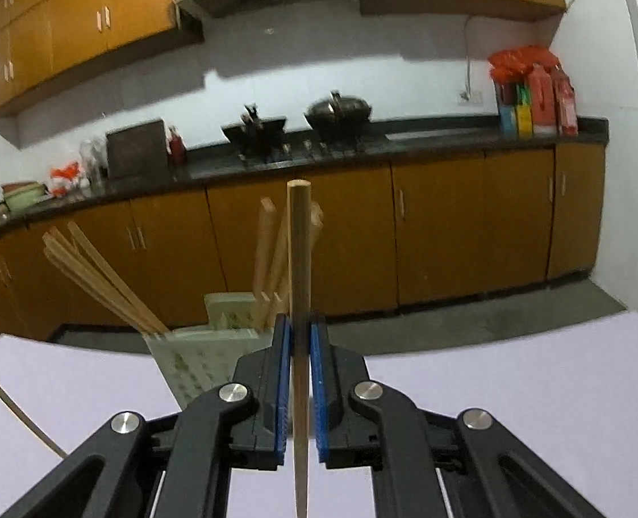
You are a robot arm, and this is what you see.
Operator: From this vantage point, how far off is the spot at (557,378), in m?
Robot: 0.348 m
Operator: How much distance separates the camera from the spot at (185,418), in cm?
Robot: 6.9 cm
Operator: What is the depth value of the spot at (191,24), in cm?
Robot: 143.0 cm
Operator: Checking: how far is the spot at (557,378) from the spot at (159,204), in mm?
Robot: 1509 mm
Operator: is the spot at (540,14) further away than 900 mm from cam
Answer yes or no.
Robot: yes
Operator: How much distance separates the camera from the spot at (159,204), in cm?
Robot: 141.2 cm
